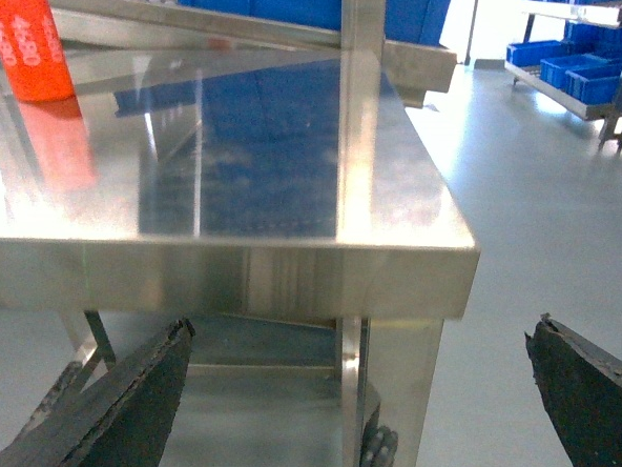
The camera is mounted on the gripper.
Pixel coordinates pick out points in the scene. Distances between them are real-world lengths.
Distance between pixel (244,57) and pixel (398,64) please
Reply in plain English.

The distance separating pixel (244,57) and pixel (398,64) is roughly 264 mm.

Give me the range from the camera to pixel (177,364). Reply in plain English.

Pixel (177,364) appears at a camera distance of 96 mm.

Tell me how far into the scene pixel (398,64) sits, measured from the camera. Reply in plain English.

From the look of it, pixel (398,64) is 706 mm from the camera.

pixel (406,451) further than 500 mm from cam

no

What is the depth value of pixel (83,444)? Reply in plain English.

From where the picture was taken, pixel (83,444) is about 67 mm away.

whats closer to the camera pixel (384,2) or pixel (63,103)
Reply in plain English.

Of pixel (384,2) and pixel (63,103), nearest the camera position is pixel (63,103).

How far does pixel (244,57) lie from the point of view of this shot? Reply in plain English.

Pixel (244,57) lies at roughly 609 mm from the camera.

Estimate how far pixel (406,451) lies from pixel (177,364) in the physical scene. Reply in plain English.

Going straight from pixel (177,364) to pixel (406,451) covers 229 mm.

